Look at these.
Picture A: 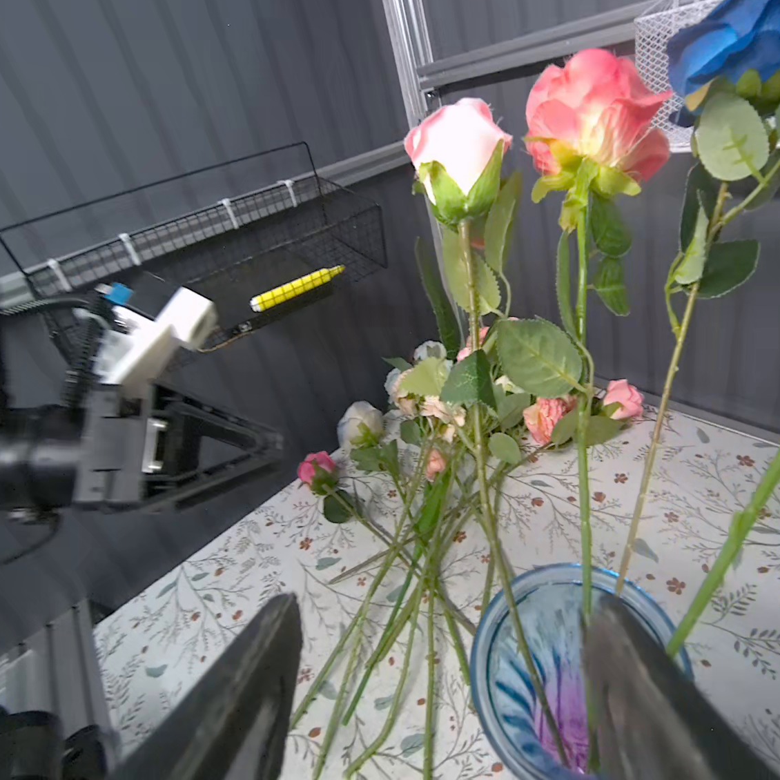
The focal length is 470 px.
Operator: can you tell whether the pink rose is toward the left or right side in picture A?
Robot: Right.
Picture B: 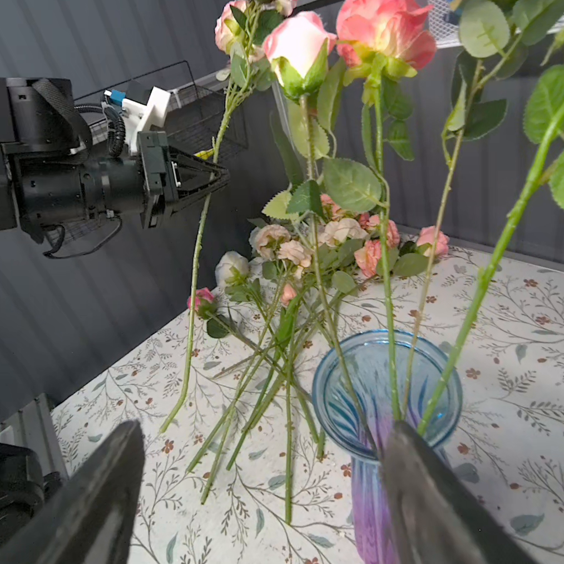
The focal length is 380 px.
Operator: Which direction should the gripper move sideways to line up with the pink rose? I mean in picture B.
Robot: Right.
